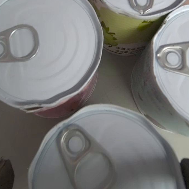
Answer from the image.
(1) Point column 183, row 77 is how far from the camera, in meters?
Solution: 0.101 m
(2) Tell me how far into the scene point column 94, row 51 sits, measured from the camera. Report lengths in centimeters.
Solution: 10.6 cm
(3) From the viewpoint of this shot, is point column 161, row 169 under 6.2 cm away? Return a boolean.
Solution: false
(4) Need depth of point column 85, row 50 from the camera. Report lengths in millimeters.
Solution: 106 mm
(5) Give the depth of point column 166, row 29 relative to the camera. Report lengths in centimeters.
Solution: 10.6 cm
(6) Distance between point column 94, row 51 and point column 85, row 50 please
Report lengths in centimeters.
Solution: 0.5 cm
